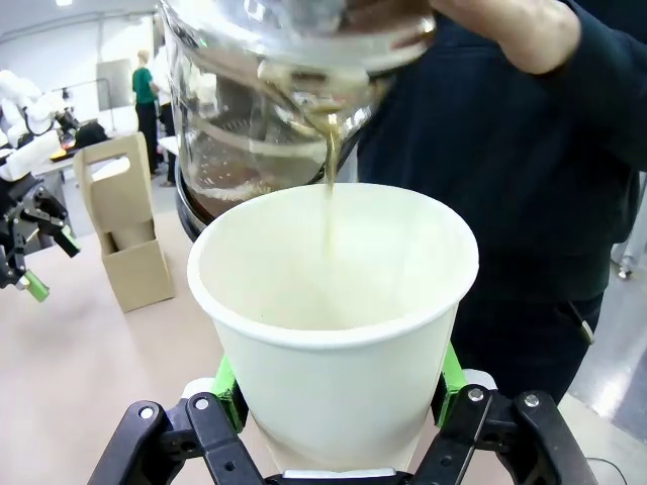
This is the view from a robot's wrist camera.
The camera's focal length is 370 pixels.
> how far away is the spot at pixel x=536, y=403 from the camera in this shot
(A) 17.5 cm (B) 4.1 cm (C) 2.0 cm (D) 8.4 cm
D
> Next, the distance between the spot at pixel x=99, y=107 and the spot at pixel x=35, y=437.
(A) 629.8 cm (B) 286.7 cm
A
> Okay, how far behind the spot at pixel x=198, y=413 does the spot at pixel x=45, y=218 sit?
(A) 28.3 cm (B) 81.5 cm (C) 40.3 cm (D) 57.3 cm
A
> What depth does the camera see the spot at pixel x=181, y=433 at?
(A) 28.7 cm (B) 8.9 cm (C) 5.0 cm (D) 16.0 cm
B
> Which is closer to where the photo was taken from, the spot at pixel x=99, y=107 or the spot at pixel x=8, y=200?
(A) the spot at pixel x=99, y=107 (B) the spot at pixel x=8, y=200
B
